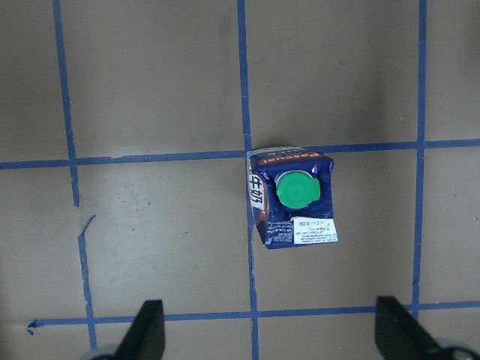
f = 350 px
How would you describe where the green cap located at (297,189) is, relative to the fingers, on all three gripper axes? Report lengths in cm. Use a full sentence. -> I can touch the green cap located at (297,189) with my fingertips by moving 3.4 centimetres right, 3.5 centimetres up and 13.7 centimetres forward.
